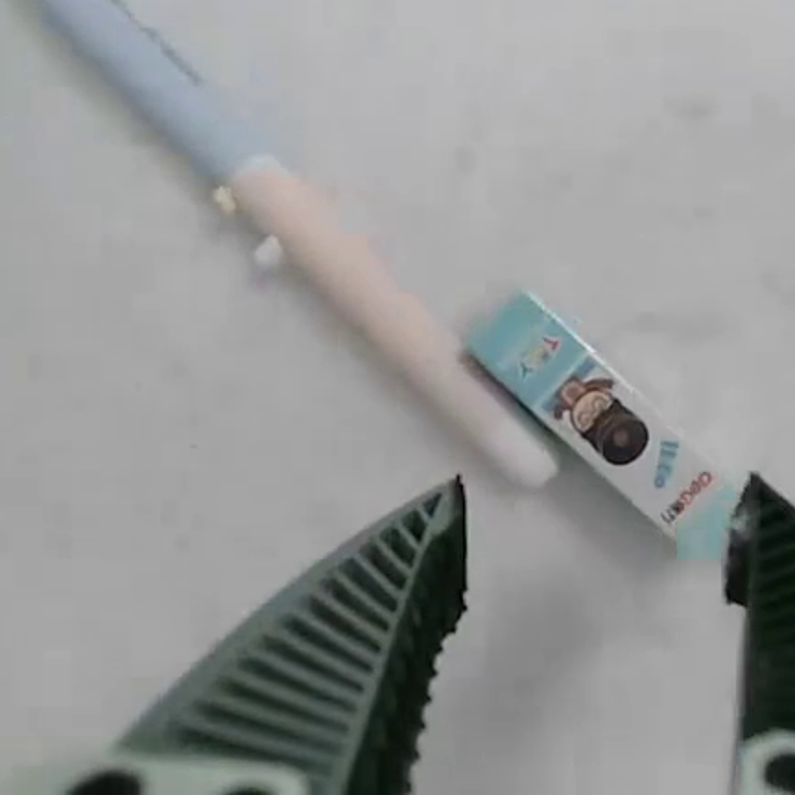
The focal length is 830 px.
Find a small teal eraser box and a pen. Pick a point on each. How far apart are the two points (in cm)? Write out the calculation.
Small teal eraser box: pixel (524, 344), depth ≈ 15.7 cm
Pen: pixel (142, 67), depth ≈ 16.6 cm
Difference across the image ≈ 9.3 cm
Depth difference = 16.6 - 15.7 = 0.9 cm
Total distance = √(difference across the image² + depth difference²) = √(9.3² + 0.9²) = 9.3 cm
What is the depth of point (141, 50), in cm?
16.6
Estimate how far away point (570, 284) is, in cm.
16.8
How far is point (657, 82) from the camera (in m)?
0.167
